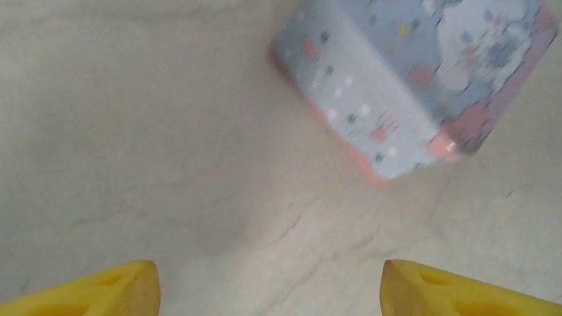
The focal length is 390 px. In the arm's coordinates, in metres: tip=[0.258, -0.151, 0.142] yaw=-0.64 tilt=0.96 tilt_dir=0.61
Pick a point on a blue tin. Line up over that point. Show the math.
Blue tin: at (410, 57)
Spot straight below the gripper: (171, 298)
Offset right in the picture: about 0.099 m
Offset up in the picture: about 0.117 m
Picture right, in the arm's axes = (cos(yaw), sin(yaw)) = (cos(-0.64), sin(-0.64)) = (0.802, -0.597)
Picture up, in the arm's axes = (-sin(yaw), cos(yaw)) = (0.597, 0.802)
Move = offset right * picture right + offset up * picture up = 0.099 * (0.802, -0.597) + 0.117 * (0.597, 0.802) = (0.149, 0.035) m
Target = tip + move = (0.258, -0.151) + (0.149, 0.035) = (0.407, -0.116) m
Length of the move = sqrt(0.149^2 + 0.035^2) = 0.153 m
Already lined up (within 0.02 m)? 0.153 >= 0.02, so no
